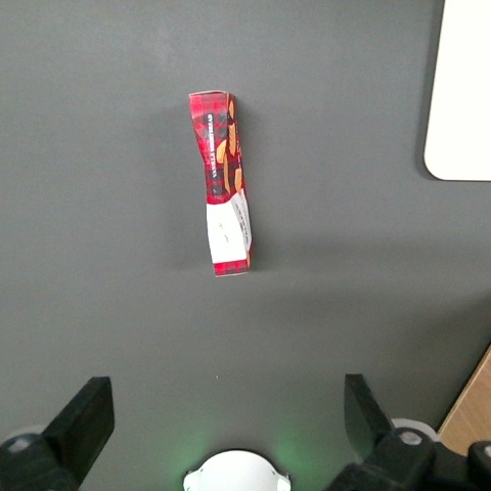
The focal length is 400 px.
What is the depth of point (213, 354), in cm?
63.3
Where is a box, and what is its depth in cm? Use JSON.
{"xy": [212, 106], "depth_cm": 43.5}
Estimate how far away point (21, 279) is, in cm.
59.6
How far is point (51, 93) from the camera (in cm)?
51.8
